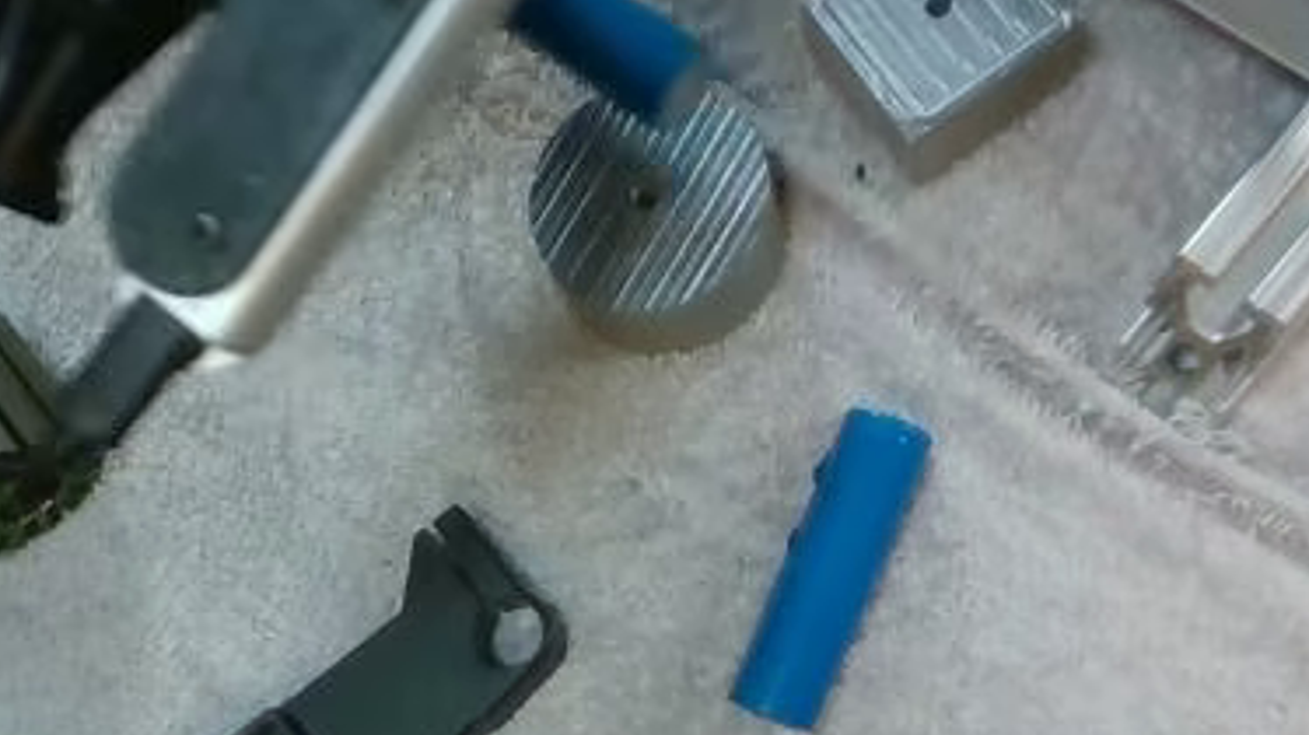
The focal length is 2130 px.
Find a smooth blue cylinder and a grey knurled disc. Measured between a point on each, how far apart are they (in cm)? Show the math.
Smooth blue cylinder: pixel (869, 474), depth ≈ 42.6 cm
Grey knurled disc: pixel (659, 236), depth ≈ 43.1 cm
Offset in the image plane ≈ 6.4 cm
Depth offset = 43.1 - 42.6 = 0.5 cm
Straight-line distance = √(offset in the image plane² + depth offset²) = √(6.4² + 0.5²) = 6.4 cm
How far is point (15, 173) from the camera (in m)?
0.38
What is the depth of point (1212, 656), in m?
0.41
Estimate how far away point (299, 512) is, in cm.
47.7
